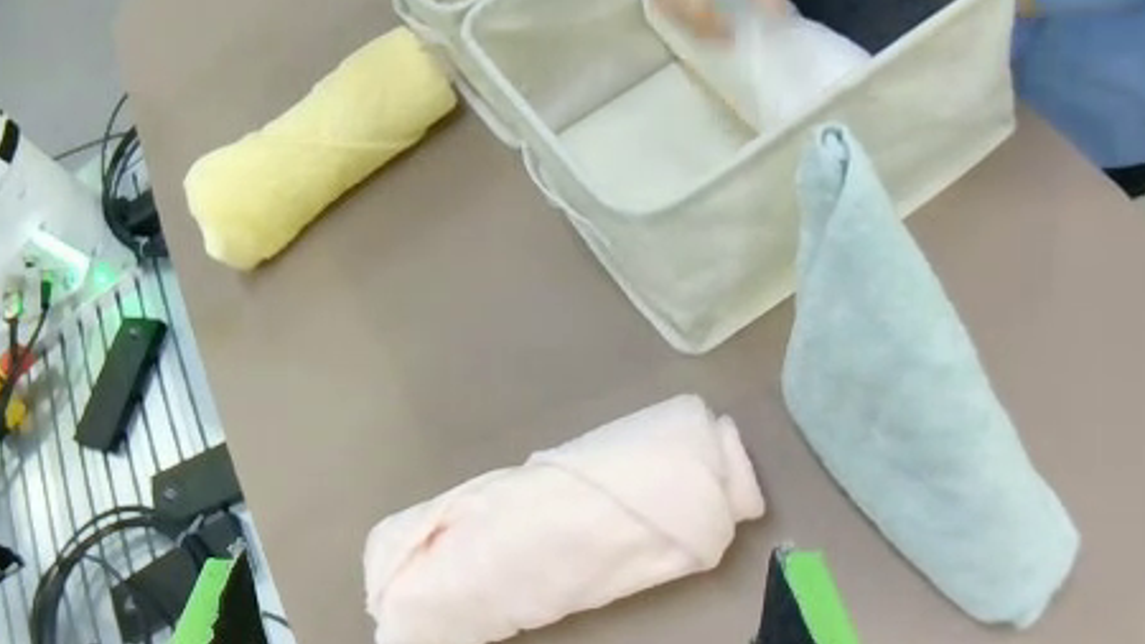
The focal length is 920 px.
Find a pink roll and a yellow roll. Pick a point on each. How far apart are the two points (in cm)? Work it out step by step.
Pink roll: pixel (619, 512), depth ≈ 44.4 cm
Yellow roll: pixel (255, 189), depth ≈ 67.1 cm
Offset across the image ≈ 30.7 cm
Depth offset = 67.1 − 44.4 = 22.7 cm
Straight-line distance = √(offset across the image² + depth offset²) = √(30.7² + 22.7²) = 38.2 cm
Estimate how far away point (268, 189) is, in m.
0.673
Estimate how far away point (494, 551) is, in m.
0.458
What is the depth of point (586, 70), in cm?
63.2
